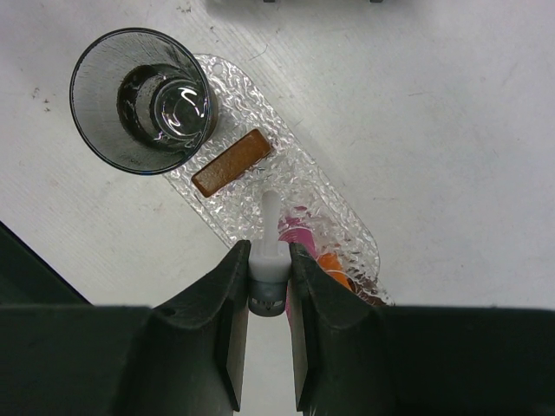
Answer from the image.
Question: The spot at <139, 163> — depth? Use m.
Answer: 0.216 m from the camera.

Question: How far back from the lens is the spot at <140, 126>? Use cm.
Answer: That's 26.3 cm.

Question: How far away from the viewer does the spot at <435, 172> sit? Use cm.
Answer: About 32.4 cm from the camera.

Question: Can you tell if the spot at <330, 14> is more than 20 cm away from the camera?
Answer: Yes.

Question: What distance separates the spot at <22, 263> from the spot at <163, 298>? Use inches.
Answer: It comes to 5.7 in.

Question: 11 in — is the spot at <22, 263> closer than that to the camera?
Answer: No.

